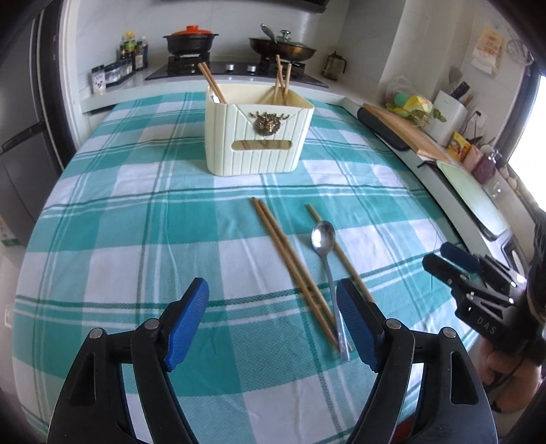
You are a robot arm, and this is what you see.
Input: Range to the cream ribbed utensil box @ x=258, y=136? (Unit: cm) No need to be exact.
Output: The depth is 29 cm.
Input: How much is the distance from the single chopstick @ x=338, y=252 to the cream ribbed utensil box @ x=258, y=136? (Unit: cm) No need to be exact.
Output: Around 20 cm.
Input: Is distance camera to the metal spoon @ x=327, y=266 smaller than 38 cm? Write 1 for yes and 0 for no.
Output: 1
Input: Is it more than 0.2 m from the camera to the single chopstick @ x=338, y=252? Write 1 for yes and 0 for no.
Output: 1
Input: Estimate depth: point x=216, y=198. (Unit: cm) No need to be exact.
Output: It's 30 cm away.
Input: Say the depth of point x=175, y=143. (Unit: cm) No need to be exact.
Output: The depth is 38 cm.
